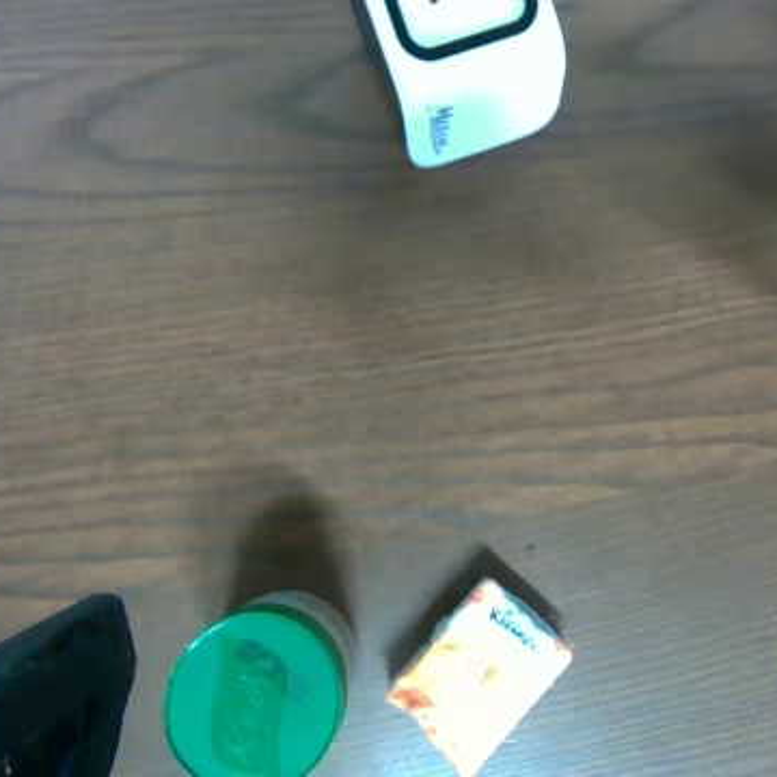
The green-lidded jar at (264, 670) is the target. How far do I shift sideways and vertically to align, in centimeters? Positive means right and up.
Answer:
[-7.2, -13.5]
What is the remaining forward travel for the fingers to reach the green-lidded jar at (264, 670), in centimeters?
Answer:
11.5
